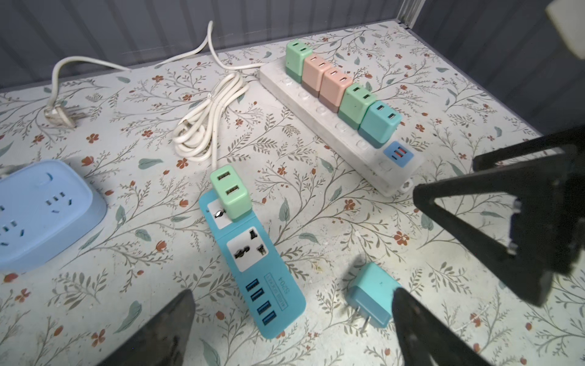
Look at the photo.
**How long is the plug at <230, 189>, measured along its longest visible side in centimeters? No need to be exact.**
I'd put the plug at <230, 189> at 5 centimetres.

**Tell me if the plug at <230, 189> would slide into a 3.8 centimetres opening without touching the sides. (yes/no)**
Yes

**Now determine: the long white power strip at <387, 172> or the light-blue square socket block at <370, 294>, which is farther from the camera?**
The long white power strip, by depth.

